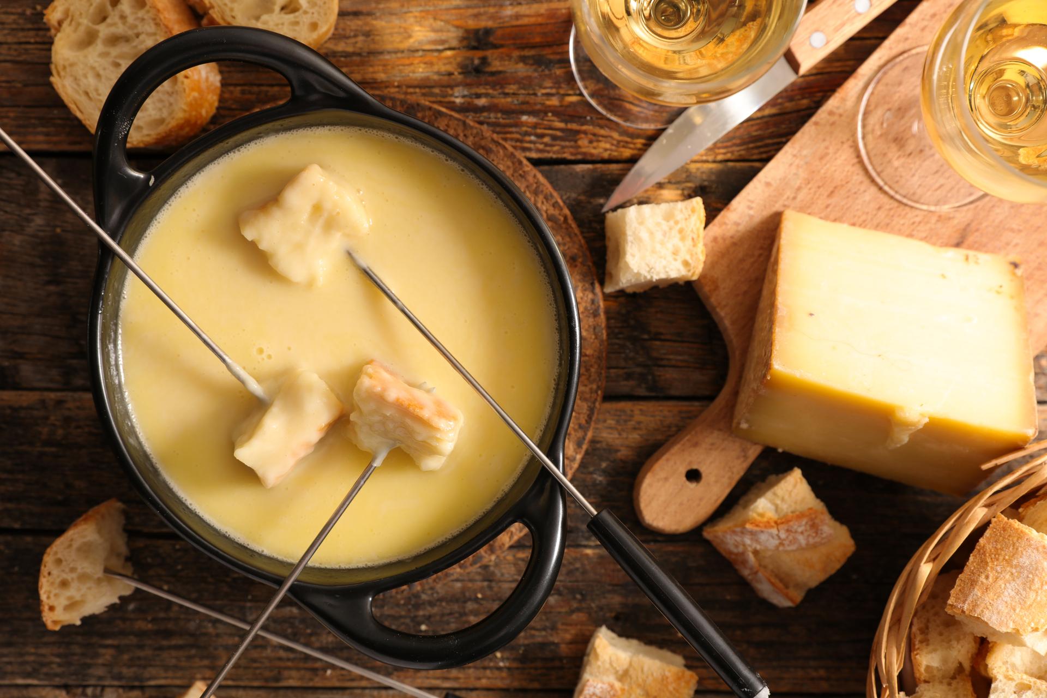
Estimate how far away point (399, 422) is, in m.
0.841
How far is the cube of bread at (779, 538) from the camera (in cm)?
90.7
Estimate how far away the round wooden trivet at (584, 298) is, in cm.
90.2
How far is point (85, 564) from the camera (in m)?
0.901
